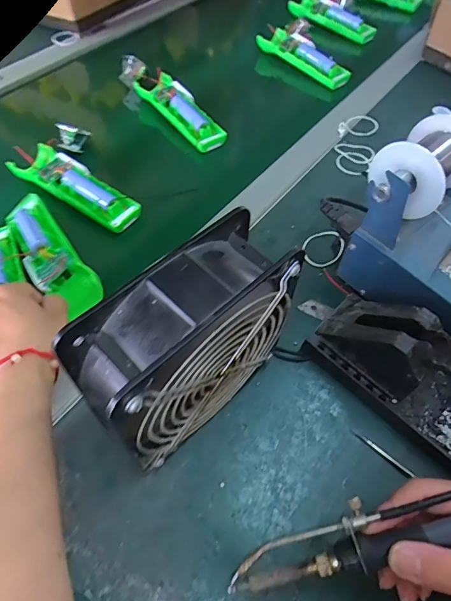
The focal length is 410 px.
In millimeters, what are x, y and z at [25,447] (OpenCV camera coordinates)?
(-114, 84, 235)

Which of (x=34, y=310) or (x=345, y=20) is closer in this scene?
(x=34, y=310)

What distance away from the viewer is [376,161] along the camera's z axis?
1.178ft

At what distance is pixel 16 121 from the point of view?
1115 mm

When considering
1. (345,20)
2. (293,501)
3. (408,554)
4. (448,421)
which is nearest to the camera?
(408,554)

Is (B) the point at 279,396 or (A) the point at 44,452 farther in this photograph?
(B) the point at 279,396

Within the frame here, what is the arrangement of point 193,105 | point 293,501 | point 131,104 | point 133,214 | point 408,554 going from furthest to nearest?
1. point 131,104
2. point 193,105
3. point 133,214
4. point 293,501
5. point 408,554

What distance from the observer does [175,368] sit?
219 millimetres

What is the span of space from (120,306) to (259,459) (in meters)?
0.176

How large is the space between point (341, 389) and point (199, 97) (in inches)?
41.56

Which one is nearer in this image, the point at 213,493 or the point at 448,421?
the point at 213,493

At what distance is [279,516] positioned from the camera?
30.3 centimetres

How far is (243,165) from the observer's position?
1315 millimetres

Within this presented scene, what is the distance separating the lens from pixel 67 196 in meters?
0.468

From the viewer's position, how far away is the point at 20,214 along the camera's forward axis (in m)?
0.433

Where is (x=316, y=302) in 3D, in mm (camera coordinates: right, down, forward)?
(91, 2, 409)

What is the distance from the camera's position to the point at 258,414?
0.347 m

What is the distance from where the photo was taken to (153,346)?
0.220 m

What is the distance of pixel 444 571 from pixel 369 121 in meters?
0.551

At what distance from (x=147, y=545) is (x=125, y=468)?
5.5cm

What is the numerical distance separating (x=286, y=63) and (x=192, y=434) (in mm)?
643

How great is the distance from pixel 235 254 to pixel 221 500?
0.603 ft

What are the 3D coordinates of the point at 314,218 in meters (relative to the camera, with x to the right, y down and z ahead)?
(0.102, -0.094, 0.469)
